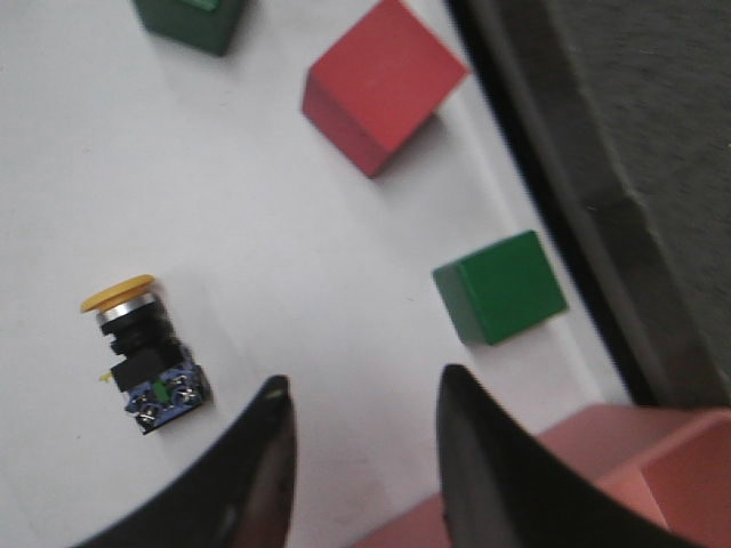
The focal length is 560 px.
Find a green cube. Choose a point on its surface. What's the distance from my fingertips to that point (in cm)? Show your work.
Where the fingertips would meet: at (376, 415), depth ≈ 11.7 cm
Green cube: at (500, 290), depth ≈ 29.2 cm
Ahead = object depth − fingertip depth = 29.2 − 11.7 = 17.5 cm
Right of the fingertips ≈ 6.9 cm
Down from the fingertips ≈ -1.6 cm
Straight-line distance = √(ahead² + right² + down²) = √(17.5² + 6.9² + (-1.6)²) = 18.9 cm
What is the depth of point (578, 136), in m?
0.276
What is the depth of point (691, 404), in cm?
29.0
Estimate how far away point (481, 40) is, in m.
0.329
